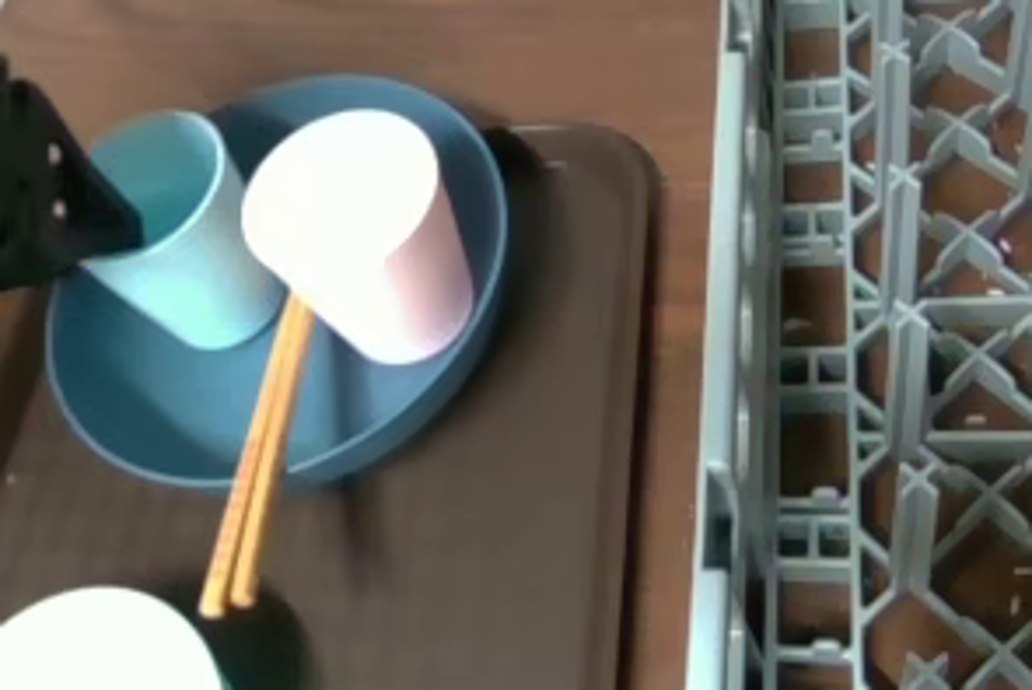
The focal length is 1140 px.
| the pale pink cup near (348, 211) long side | 97 mm |
